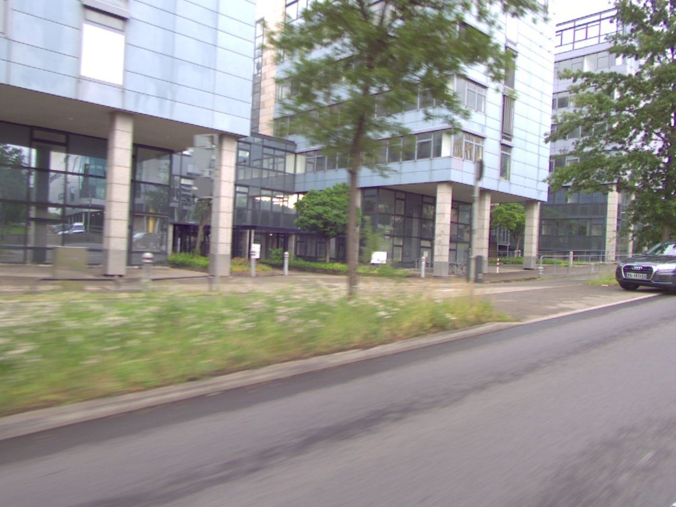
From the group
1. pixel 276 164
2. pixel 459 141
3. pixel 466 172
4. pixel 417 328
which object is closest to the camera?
pixel 417 328

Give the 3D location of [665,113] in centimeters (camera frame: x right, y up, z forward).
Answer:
(1273, 530, 2251)

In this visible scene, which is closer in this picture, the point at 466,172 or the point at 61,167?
the point at 61,167

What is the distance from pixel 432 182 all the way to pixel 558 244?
29.8 meters

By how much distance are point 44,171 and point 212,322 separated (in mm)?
19876

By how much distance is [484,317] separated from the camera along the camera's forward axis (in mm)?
9505

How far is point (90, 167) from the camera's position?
948 inches

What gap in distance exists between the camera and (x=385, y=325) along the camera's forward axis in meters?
7.78

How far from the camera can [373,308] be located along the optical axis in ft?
26.7

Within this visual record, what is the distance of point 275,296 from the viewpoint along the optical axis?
766 centimetres

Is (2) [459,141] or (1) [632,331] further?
(2) [459,141]

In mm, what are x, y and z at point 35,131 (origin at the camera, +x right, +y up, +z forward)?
(-14481, 5628, 23457)

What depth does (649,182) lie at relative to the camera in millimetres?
23937

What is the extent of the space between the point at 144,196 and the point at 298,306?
2116cm

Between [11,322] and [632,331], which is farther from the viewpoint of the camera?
[632,331]

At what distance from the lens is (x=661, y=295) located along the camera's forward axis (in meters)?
16.2

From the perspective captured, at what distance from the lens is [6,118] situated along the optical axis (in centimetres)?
2105

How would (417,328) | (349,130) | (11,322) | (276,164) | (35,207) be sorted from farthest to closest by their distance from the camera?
1. (276,164)
2. (35,207)
3. (349,130)
4. (417,328)
5. (11,322)

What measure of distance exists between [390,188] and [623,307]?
27883mm

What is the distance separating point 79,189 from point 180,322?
20456mm

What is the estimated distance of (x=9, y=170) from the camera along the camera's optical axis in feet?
70.4

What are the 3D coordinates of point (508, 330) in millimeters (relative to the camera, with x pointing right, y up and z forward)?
(2849, -1248, 9396)

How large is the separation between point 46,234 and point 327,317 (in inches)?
812
